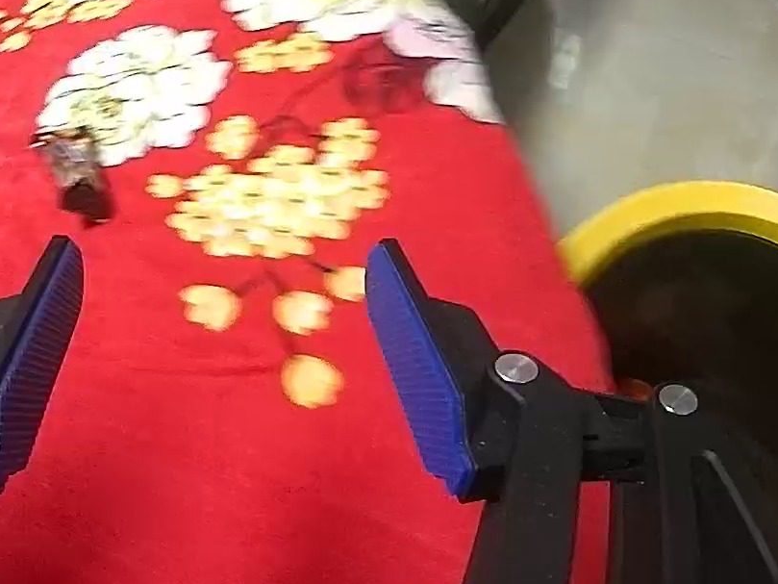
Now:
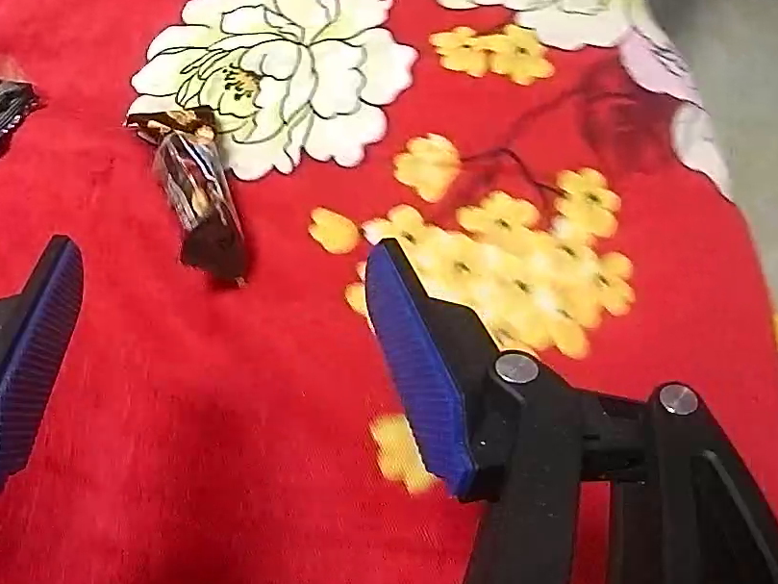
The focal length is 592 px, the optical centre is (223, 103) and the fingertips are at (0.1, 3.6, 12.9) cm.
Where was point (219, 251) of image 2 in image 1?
[85, 205]
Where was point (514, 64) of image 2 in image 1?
[298, 59]
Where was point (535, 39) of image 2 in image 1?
[315, 39]
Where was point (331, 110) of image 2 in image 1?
[168, 113]
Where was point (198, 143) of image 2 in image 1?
[78, 147]
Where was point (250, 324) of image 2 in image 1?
[109, 251]
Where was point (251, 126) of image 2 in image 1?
[116, 134]
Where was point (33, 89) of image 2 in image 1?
out of view
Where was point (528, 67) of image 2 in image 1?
[309, 59]
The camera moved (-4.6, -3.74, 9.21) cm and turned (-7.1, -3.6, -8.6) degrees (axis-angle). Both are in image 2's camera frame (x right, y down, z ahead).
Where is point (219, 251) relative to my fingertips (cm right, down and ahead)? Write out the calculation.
Match in image 1: (85, 205)
Lens distortion: small
Without the rotation = (85, 205) rotated by (7.1, 3.6, 8.6) degrees = (117, 112)
Shift in y = 112 - 251 = -139 px
Pixels from centre = 112 - 103 = 9 px
Depth = (focal length * move down - pixels from centre * move ahead) / shift = (592 * (-3.74) - 9 * 9.21) / (-139) = (-2214.08 - 82.89) / (-139) = -2296.97 / (-139) = 16.5 cm
Right of the camera = (x - centre x) * depth / focal length = (219 - 223) * 16.5 / 592 = -0.1 cm
Down from the camera = (y - centre y) * depth / focal length = (251 - 103) * 16.5 / 592 = 4.1 cm
Offset = (right, down, depth) - fingertips = (-0.1, 4.1, 16.5) - (0.1, 3.6, 12.9) = (-0.2, 0.5, 3.6) cm
Between the fingers? no
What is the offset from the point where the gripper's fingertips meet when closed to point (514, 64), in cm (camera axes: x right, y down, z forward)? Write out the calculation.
Match in image 1: (298, 59)
Lens distortion: too large to triangulate
Estimated depth ≈ 20.2 cm
Right of the camera ≈ 10.9 cm
Down from the camera ≈ -1.5 cm
Offset = (right, down, depth) - fingertips = (10.9, -1.5, 20.2) - (0.1, 3.6, 12.9) = (10.8, -5.1, 7.3) cm
Between the fingers? no
